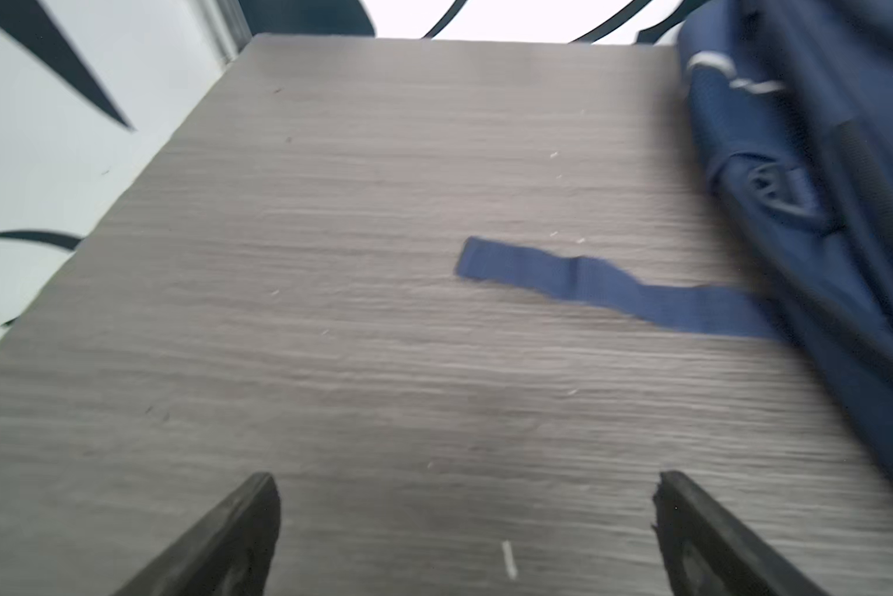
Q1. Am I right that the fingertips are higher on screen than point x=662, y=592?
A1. yes

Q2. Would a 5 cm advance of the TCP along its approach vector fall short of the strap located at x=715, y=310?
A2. yes

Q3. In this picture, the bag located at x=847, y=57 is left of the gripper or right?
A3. right

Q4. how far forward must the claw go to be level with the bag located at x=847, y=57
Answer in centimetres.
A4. 16.5 cm

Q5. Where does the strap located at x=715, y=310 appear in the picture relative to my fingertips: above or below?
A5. above

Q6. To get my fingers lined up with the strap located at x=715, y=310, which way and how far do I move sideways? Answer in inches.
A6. right: 4.8 in

